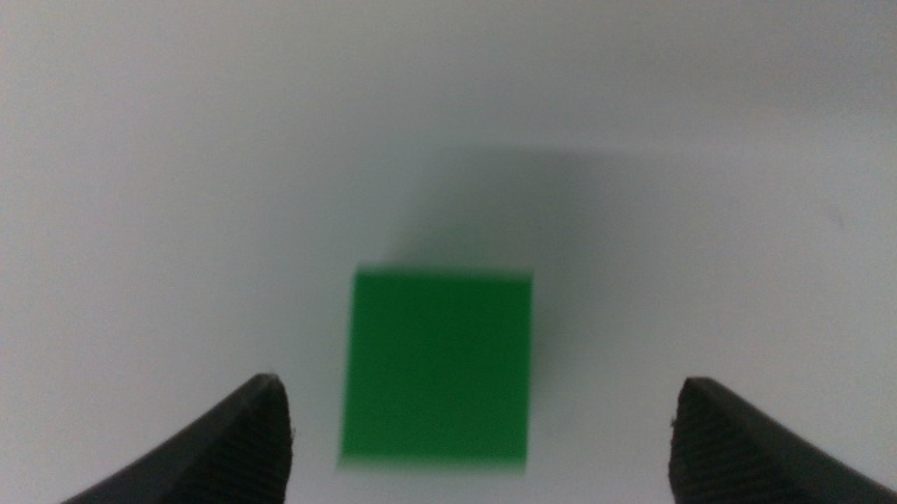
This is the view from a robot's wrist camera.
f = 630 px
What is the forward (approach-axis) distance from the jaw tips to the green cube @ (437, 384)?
0.042 metres.
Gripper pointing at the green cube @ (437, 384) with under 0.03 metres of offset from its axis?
Yes.
